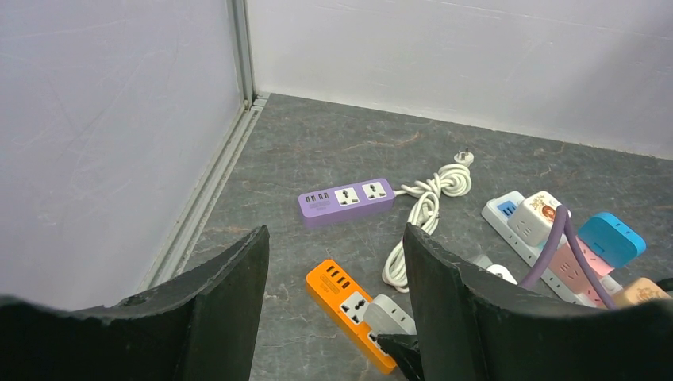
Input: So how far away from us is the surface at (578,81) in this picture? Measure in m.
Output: Along the camera's viewing axis, the surface at (578,81) is 0.699 meters out.
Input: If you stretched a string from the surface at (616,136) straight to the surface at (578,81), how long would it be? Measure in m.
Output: Going straight from the surface at (616,136) to the surface at (578,81) covers 0.188 meters.
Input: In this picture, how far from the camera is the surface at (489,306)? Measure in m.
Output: From where the picture was taken, the surface at (489,306) is about 0.067 meters away.
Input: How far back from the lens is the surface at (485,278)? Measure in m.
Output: In this image, the depth of the surface at (485,278) is roughly 0.089 meters.
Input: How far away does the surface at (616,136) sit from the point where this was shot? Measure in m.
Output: The surface at (616,136) has a depth from the camera of 0.774 meters.
